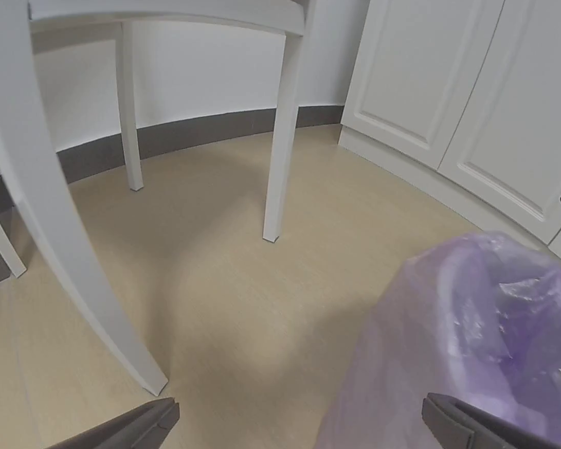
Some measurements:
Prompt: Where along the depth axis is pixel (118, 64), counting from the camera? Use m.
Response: 0.454 metres

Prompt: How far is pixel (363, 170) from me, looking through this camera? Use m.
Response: 0.870 metres

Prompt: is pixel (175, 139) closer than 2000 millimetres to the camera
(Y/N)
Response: Y

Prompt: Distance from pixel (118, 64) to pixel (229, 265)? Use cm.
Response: 45.8 centimetres

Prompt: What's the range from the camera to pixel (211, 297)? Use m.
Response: 0.402 metres

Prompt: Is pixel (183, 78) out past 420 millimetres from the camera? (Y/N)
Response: Y

